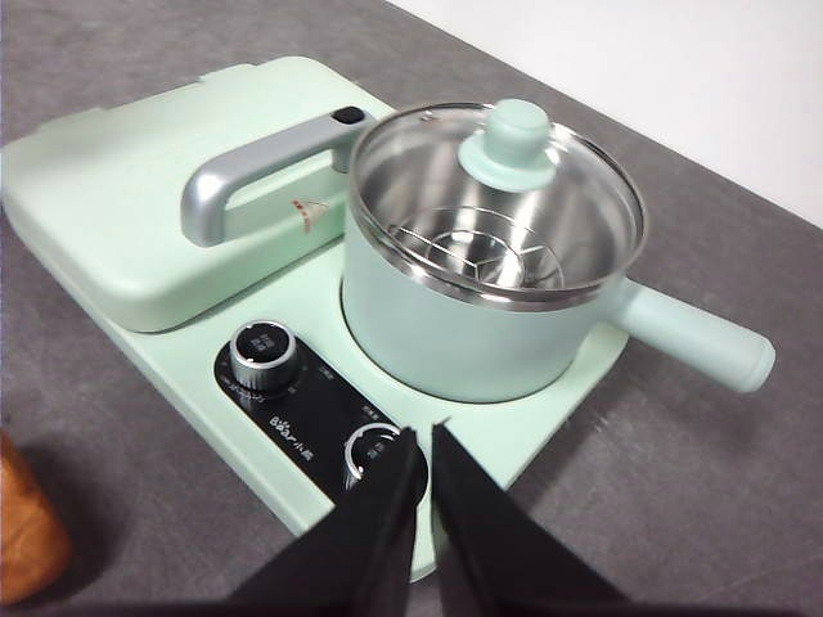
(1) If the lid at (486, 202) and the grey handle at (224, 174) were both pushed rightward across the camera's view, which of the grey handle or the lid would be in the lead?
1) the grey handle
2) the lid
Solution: 2
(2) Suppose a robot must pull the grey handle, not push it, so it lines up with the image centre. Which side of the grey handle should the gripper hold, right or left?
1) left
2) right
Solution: 2
